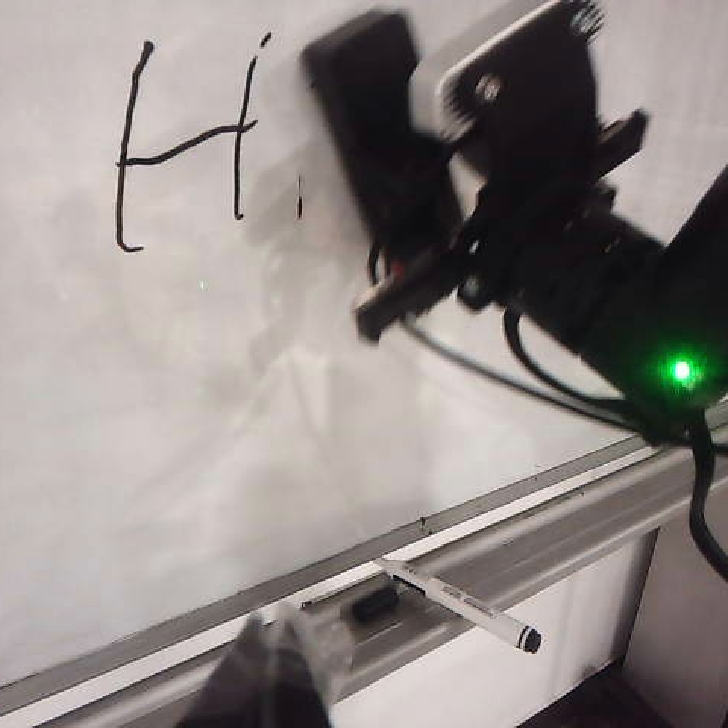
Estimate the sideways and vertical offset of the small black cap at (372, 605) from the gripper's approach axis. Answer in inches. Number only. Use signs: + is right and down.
(+1.4, +12.0)
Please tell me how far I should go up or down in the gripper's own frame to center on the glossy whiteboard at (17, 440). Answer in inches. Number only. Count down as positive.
+4.4
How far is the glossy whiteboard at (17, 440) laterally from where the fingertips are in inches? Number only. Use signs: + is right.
-5.6
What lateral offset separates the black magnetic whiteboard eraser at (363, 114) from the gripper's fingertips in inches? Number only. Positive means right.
+0.9
